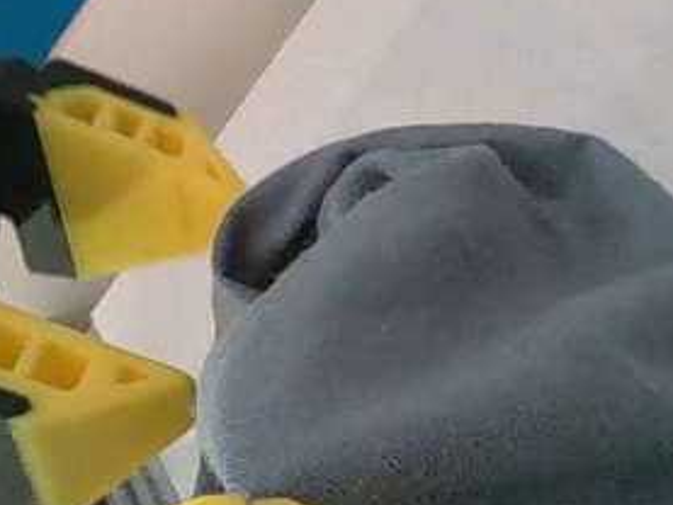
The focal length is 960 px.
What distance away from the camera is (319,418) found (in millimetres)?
128

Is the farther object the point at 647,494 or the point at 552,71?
the point at 552,71

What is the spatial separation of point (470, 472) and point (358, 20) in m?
0.57

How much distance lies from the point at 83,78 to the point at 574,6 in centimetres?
34.4

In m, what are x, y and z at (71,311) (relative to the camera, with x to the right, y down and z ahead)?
(-0.225, 0.050, 0.798)

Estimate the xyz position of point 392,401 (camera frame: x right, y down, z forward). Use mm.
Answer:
(7, 20, 132)

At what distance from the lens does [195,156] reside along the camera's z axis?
0.24 metres

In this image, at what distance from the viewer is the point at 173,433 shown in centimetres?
19.7

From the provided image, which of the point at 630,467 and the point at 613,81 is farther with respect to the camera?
the point at 613,81

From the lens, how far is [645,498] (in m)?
0.15

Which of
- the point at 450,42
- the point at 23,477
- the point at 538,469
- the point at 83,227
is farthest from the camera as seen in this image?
the point at 450,42

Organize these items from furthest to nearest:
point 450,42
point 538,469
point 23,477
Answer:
point 450,42 > point 23,477 > point 538,469

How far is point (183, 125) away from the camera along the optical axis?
9.75 inches

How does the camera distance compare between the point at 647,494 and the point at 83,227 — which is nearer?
the point at 647,494

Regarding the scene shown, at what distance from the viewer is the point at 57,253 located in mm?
264

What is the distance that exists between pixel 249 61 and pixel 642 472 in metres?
0.66

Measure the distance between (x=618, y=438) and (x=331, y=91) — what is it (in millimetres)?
525

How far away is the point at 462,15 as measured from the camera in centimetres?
58.2

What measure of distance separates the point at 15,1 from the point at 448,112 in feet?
1.11

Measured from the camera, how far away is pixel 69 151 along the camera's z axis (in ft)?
0.79

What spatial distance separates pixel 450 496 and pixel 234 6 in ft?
2.19

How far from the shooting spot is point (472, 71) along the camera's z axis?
0.55 meters

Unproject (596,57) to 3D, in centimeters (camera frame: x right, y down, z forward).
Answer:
(13.0, -9.9, 49.0)
